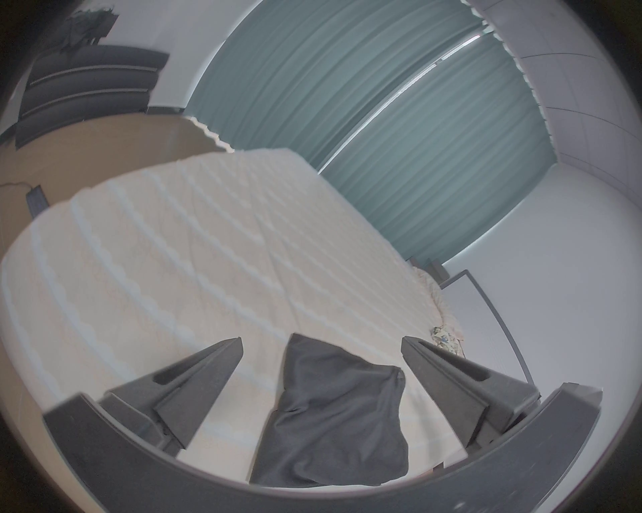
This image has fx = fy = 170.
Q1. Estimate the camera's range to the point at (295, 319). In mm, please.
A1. about 298mm

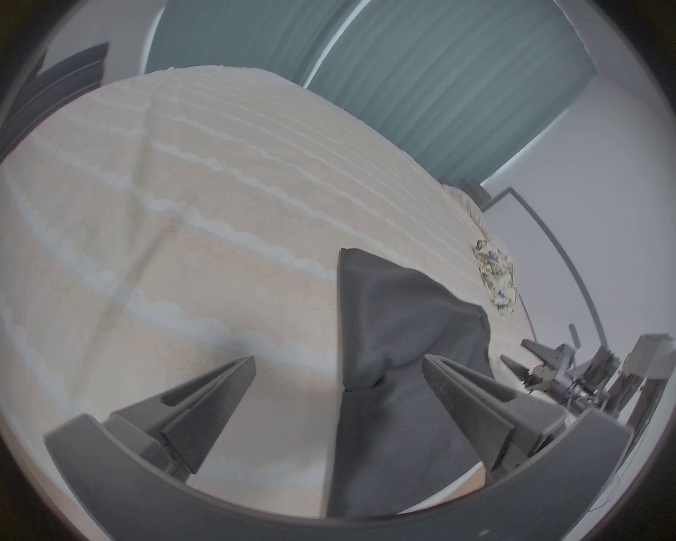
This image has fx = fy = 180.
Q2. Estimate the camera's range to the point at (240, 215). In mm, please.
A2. about 150mm

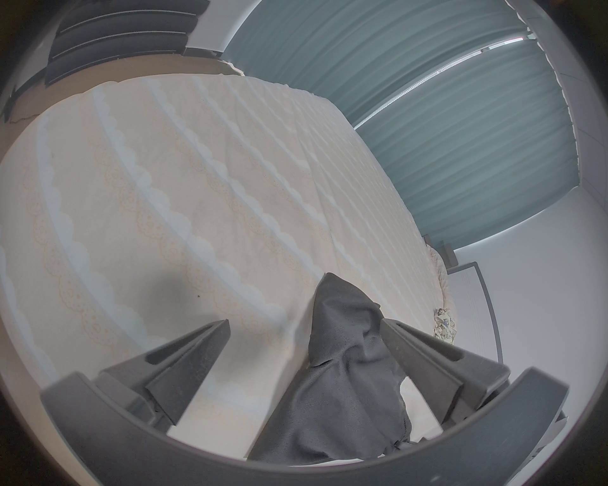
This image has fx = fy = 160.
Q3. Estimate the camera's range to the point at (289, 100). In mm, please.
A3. about 389mm

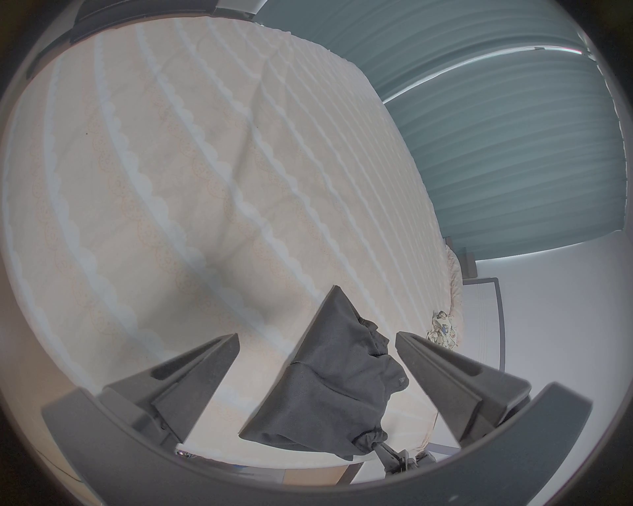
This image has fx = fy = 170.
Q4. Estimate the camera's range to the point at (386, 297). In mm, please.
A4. about 362mm

